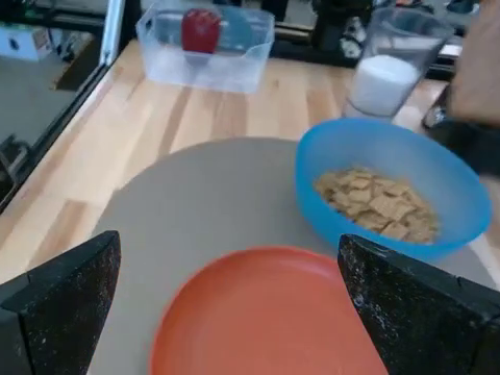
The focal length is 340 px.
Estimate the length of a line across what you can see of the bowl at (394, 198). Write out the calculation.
True size ≈ 16.9 cm
Edge pixels: (295, 173), (489, 204)
Apparent size = √((489 − 295)² + (204 − 173)²) = 196 px
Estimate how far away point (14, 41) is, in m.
2.378
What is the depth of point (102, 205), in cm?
35.3
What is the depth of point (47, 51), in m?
2.457
